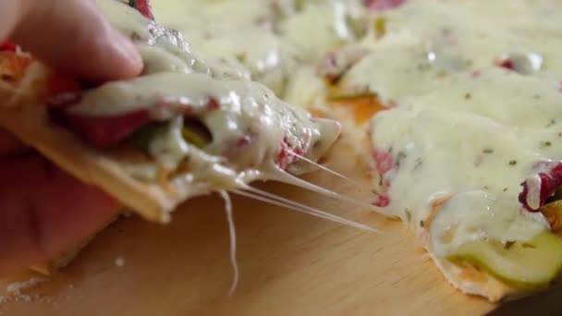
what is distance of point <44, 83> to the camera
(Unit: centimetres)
22.7 centimetres
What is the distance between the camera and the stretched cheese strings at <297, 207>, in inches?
11.0 inches
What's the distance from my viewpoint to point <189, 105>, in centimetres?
22.0 centimetres
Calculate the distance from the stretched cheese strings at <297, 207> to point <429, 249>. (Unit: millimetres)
40 millimetres
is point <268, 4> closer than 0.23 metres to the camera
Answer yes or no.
no
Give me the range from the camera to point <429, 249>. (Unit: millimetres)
260 millimetres
